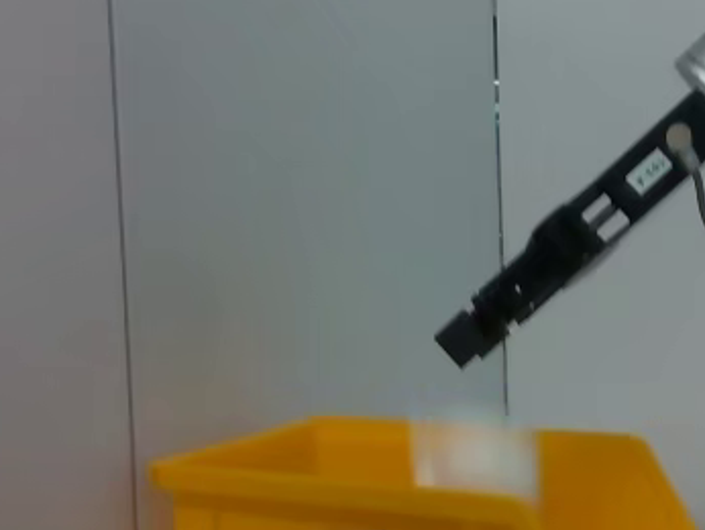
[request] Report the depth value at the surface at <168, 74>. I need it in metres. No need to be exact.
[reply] 0.60 metres
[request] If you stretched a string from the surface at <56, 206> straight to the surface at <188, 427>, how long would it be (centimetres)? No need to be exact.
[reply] 14 centimetres
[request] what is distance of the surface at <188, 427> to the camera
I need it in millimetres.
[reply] 610 millimetres
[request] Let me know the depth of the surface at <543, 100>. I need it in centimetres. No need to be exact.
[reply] 89 centimetres
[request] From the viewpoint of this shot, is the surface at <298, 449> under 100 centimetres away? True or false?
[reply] true
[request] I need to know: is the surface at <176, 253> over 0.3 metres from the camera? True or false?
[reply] true
